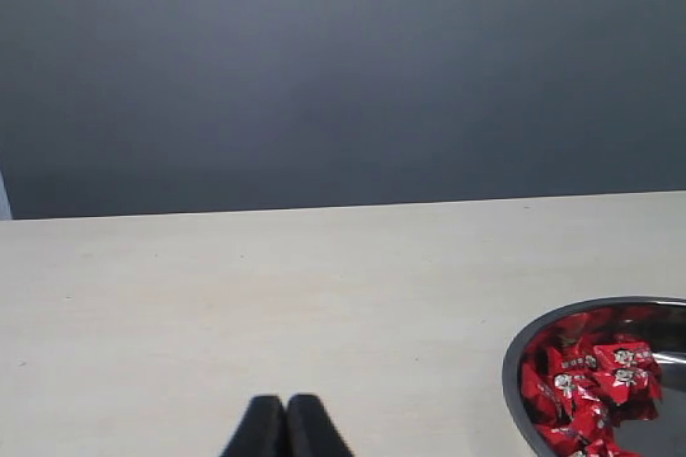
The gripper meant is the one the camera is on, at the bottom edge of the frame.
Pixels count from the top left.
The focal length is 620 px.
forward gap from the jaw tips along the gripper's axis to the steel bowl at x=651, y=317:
12.4 inches.
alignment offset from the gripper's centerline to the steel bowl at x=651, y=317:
10.5 inches to the right, 4.6 inches down.
